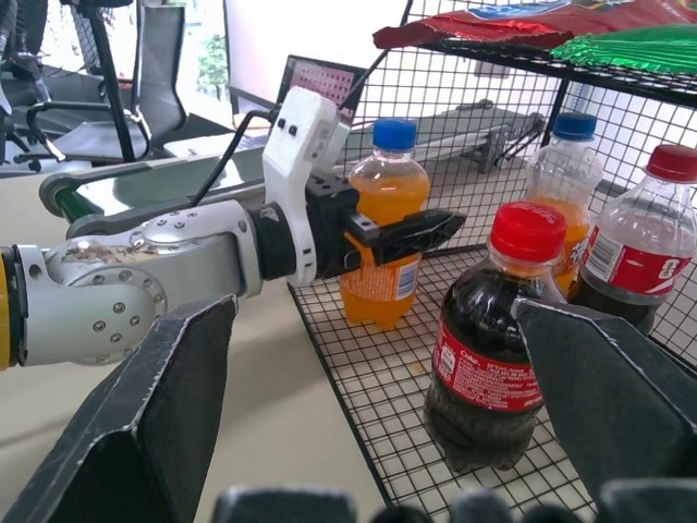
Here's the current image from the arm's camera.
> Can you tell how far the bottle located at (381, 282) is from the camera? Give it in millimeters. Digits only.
309
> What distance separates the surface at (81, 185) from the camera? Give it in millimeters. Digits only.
406
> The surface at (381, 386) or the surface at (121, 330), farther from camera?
surface at (381, 386)
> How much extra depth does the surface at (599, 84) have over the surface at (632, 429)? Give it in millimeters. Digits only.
124
